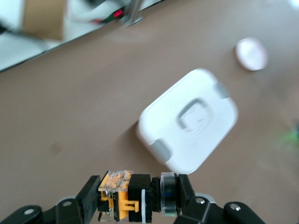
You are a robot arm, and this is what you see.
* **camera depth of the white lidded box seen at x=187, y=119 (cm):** 56.0
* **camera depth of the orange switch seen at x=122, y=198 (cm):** 14.1
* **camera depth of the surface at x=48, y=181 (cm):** 53.1
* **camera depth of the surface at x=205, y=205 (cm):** 10.7
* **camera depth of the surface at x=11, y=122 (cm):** 53.2
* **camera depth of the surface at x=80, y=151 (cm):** 57.9
